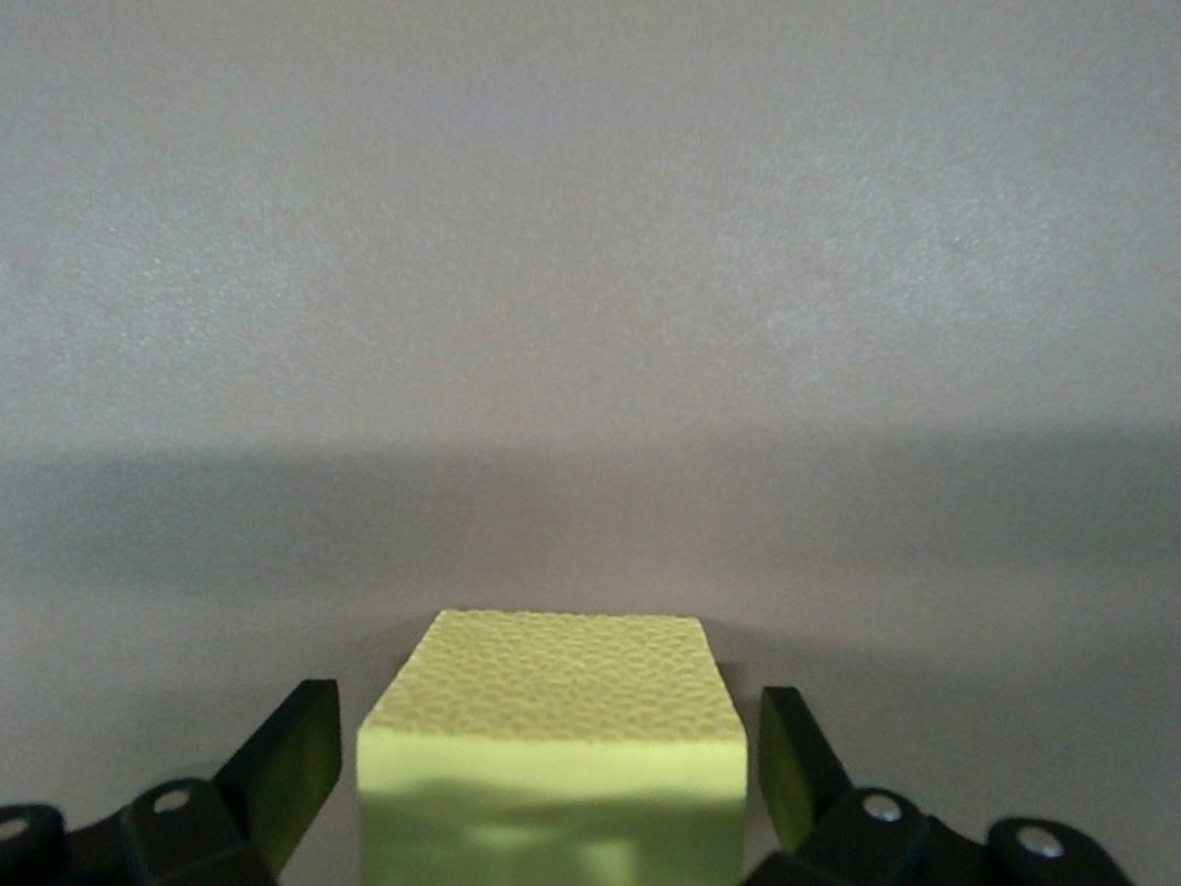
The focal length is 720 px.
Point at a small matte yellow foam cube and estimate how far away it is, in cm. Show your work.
Position in the image: (539, 748)
Edge pixels: (358, 748), (744, 748)
Size in pixels = 744 - 358 = 386 px
Real size ≈ 5.8 cm
Distance from the camera = focal length · real size / size in pixels = 720 · 5.8 / 386 = 10.8 cm
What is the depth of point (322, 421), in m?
0.16
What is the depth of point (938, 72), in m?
0.15
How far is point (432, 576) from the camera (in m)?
0.16
